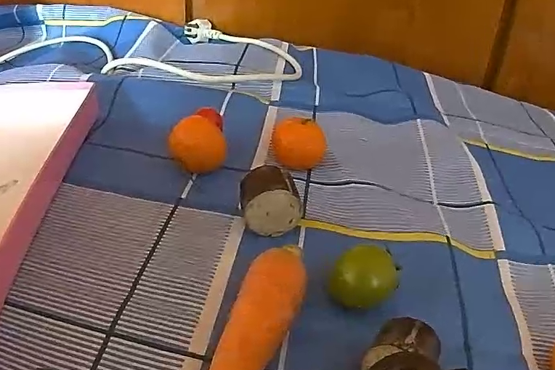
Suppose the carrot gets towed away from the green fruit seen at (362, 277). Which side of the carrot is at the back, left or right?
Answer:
Right.
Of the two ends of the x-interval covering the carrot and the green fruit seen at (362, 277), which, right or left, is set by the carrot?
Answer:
Left.
